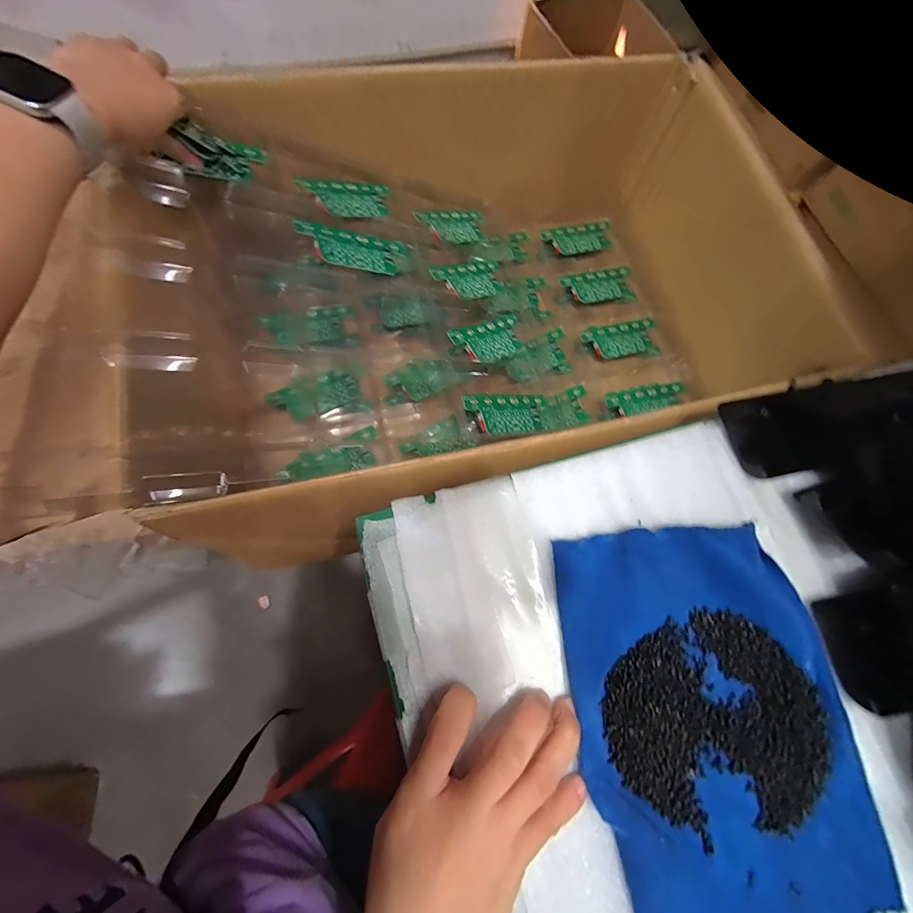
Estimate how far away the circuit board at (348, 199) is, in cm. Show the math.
Opposite edges: (296, 185), (388, 190)
Actual size ≈ 12.0 cm
Size in pixels = sqrt((388 - 296)^2 + (190 - 185)^2) = 92 px
Focal length ≈ 390 px
Depth = focal length * actual size / size in pixels = 390 * 12.0 / 92 = 50.9 cm
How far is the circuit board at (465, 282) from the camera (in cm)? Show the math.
Opposite edges: (432, 278), (497, 265)
Actual size ≈ 9.4 cm
Size in pixels = sqrt((497 - 432)^2 + (278 - 265)^2) = 66 px
Depth = focal length * actual size / size in pixels = 390 * 9.4 / 66 = 55.5 cm
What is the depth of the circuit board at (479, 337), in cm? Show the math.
Opposite edges: (450, 341), (517, 322)
Actual size ≈ 9.5 cm
Size in pixels = sqrt((517 - 450)^2 + (341 - 322)^2) = 70 px
Depth = focal length * actual size / size in pixels = 390 * 9.5 / 70 = 52.9 cm
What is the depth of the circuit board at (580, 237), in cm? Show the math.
Opposite edges: (540, 236), (609, 226)
Actual size ≈ 12.0 cm
Size in pixels = sqrt((609 - 540)^2 + (236 - 226)^2) = 70 px
Depth = focal length * actual size / size in pixels = 390 * 12.0 / 70 = 66.9 cm
